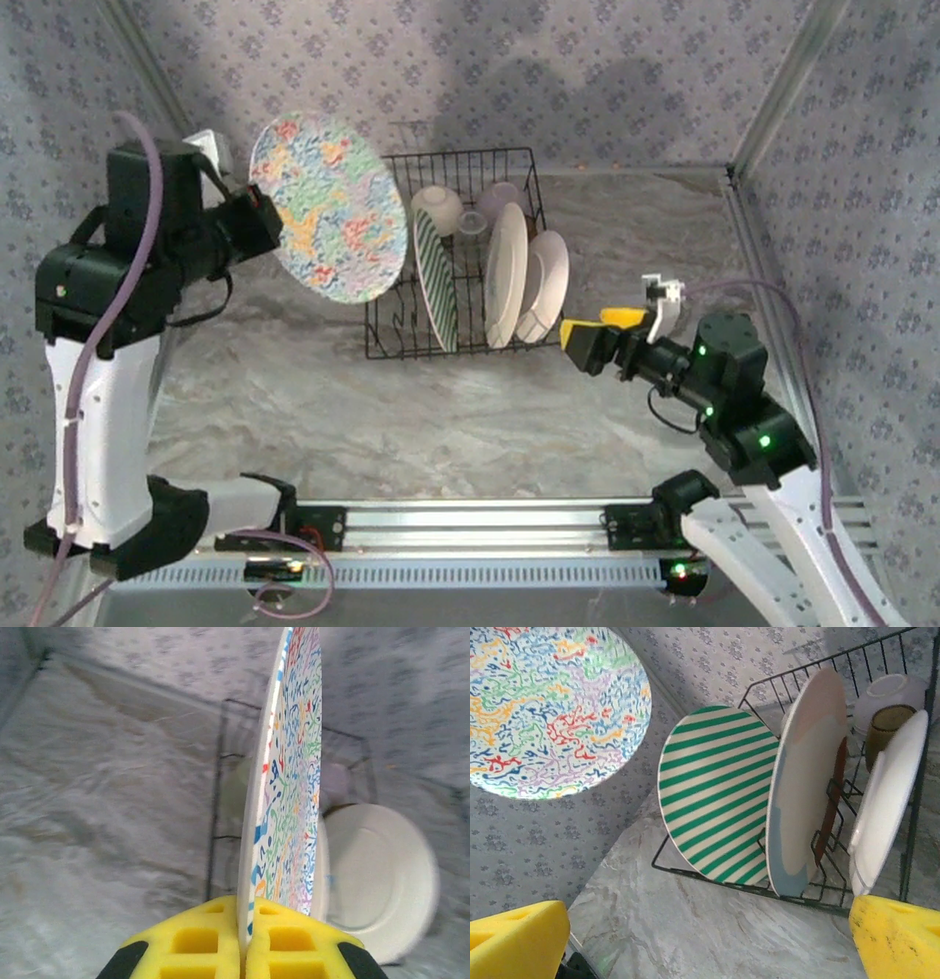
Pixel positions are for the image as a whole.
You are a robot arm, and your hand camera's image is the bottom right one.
How much do the fingers need to go left or right to get in line with the large pale plate at column 804, row 788?
3.9 in right to line up with the large pale plate at column 804, row 788.
How much do the fingers need to go left or right to get in line with the green-striped plate at column 716, row 796?
0.5 in right to line up with the green-striped plate at column 716, row 796.
How much do the fingers need to go left or right to get in line with the rack at column 748, row 888?
1.8 in right to line up with the rack at column 748, row 888.
How much do the fingers need to go left or right to get in line with the white plate at column 885, row 810?
5.4 in right to line up with the white plate at column 885, row 810.
